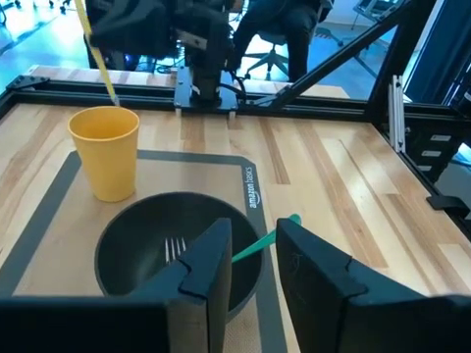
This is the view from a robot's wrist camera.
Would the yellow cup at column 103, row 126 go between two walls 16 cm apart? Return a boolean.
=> True
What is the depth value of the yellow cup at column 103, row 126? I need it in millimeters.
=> Approx. 413 mm
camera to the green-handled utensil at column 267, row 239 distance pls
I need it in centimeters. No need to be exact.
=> Approx. 30 cm
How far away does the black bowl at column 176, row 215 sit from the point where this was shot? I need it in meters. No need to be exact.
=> Approx. 0.36 m
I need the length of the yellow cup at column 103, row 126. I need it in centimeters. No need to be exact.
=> Approx. 12 cm
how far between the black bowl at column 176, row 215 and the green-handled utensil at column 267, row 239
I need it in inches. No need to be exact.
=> Approx. 4 in
